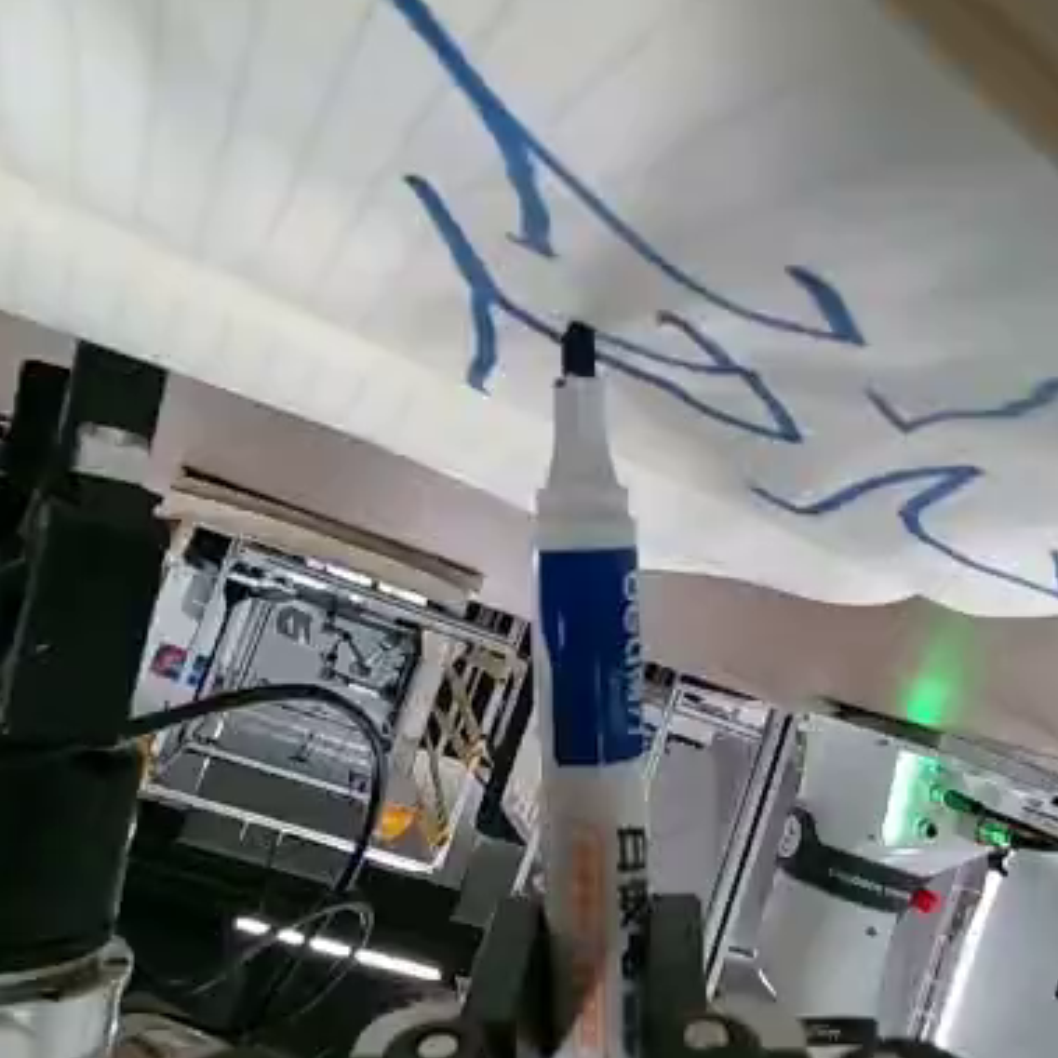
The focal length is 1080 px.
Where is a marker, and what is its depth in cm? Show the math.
Location: (590, 660)
Edges: (545, 773), (640, 770)
Size in pixels = √((640 - 545)² + (773 - 770)²) = 95 px
Actual size ≈ 1.1 cm
Depth = focal length × actual size / size in pixels = 1080 × 1.1 / 95 = 12.5 cm
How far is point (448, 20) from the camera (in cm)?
8.2
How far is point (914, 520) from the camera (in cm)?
17.6
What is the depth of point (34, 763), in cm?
28.3
